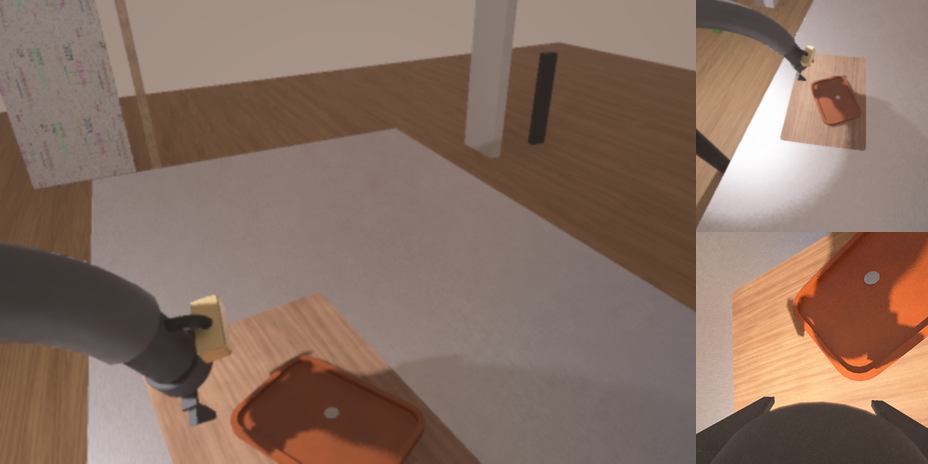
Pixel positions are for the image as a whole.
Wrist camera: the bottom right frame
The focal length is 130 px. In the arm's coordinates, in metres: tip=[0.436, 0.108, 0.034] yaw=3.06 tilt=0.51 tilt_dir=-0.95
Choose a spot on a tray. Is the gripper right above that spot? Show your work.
Tray: at (887, 304)
Spot straight below the gripper: (838, 393)
Error right in the picture ≈ 0.058 m
Error up in the picture ≈ 0.102 m
Picture right, in the arm's axes = (cos(yaw), sin(yaw)) = (cos(3.06), sin(3.06)) = (-0.997, 0.082)
Picture up, in the arm's axes = (-sin(yaw), cos(yaw)) = (-0.082, -0.997)
Move = error right × picture right + error up × picture up = 0.058 × (-0.997, 0.082) + 0.102 × (-0.082, -0.997) = (-0.066, -0.097) m
New position = tip + move = (0.436, 0.108) + (-0.066, -0.097) = (0.370, 0.011) m
Length of the move = √((-0.066)² + (-0.097)²) = 0.117 m
Lined up (within 0.02 m)? 0.117 ≥ 0.02, so no
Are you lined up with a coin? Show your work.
Coin: at (871, 278)
Spot straight below the gripper: (838, 393)
Error right in the picture ≈ 0.043 m
Error up in the picture ≈ 0.139 m
Picture right, in the arm's axes = (cos(yaw), sin(yaw)) = (cos(3.06), sin(3.06)) = (-0.997, 0.082)
Picture up, in the arm's axes = (-sin(yaw), cos(yaw)) = (-0.082, -0.997)
Move = error right × picture right + error up × picture up = 0.043 × (-0.997, 0.082) + 0.139 × (-0.082, -0.997) = (-0.054, -0.135) m
New position = tip + move = (0.436, 0.108) + (-0.054, -0.135) = (0.382, -0.027) m
Length of the move = √((-0.054)² + (-0.135)²) = 0.145 m
Lined up (within 0.02 m)? 0.145 ≥ 0.02, so no
